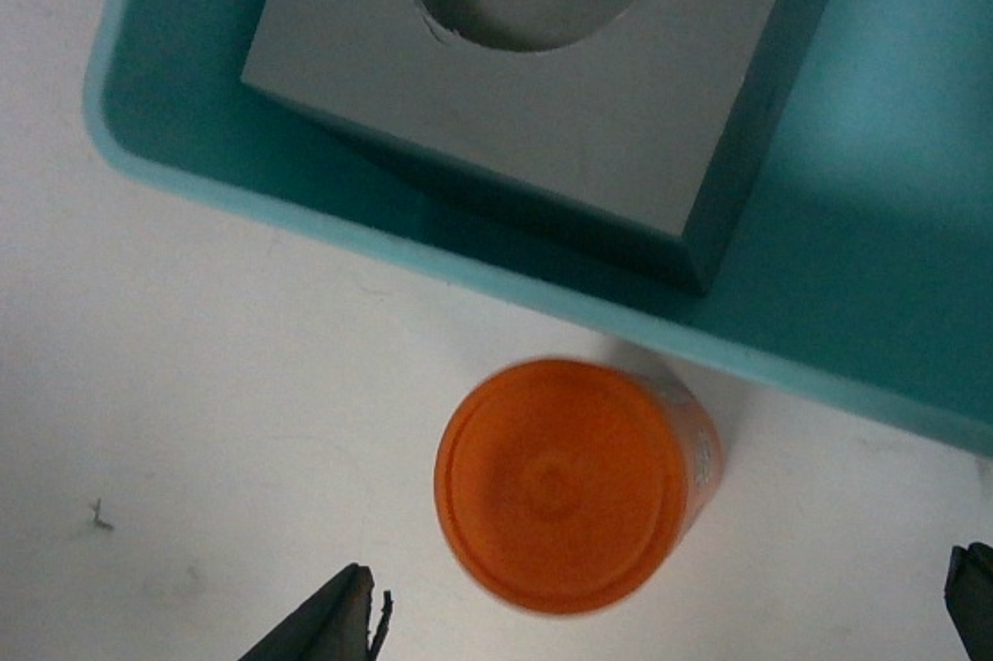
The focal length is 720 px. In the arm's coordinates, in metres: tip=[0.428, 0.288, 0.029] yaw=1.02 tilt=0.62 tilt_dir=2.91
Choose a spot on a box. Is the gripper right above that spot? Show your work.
Box: pixel (592, 106)
Spot straight below the gripper: (645, 553)
Gap right in the picture ≈ -0.009 m
Gap up in the picture ≈ 0.074 m
Picture right, in the arm's axes = (cos(yaw), sin(yaw)) = (cos(1.02), sin(1.02)) = (0.523, 0.852)
Picture up, in the arm's axes = (-sin(yaw), cos(yaw)) = (-0.852, 0.523)
Move = gap right × picture right + gap up × picture up = -0.009 × (0.523, 0.852) + 0.074 × (-0.852, 0.523) = (-0.068, 0.031) m
Goal = tip + move = (0.428, 0.288) + (-0.068, 0.031) = (0.360, 0.319) m
Length of the move = √((-0.068)² + 0.031²) = 0.075 m
Lined up (within 0.02 m)? 0.075 ≥ 0.02, so no
